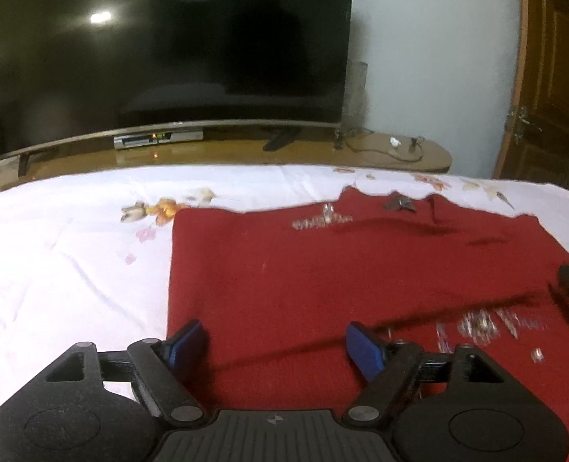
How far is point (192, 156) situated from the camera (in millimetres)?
734

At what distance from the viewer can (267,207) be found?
0.306m

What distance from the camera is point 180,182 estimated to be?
346 millimetres

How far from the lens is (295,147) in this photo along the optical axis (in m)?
0.822

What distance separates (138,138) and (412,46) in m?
1.082

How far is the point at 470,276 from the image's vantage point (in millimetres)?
208

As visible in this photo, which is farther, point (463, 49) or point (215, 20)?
point (463, 49)

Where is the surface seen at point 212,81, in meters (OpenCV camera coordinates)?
(-0.190, -0.410, 0.728)

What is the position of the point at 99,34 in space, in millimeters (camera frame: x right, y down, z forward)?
(-489, -550, 565)

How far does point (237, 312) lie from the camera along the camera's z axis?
0.168 meters

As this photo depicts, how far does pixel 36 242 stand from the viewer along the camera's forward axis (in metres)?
0.214

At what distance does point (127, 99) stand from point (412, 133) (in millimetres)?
1108

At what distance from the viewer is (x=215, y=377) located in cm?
12.9

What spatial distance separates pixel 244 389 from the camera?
0.411 feet

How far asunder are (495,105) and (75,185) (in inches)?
65.56

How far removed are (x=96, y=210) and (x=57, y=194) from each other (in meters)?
0.103

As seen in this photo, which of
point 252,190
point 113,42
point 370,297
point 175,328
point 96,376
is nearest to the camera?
point 96,376

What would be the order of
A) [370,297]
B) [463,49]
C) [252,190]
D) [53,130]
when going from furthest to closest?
[463,49], [53,130], [252,190], [370,297]

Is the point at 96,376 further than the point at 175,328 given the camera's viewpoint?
No

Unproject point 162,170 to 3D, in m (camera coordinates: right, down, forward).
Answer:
(-0.163, -0.084, 0.376)

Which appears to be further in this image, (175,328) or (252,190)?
(252,190)

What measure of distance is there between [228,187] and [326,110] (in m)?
0.609

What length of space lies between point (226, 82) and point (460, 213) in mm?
675
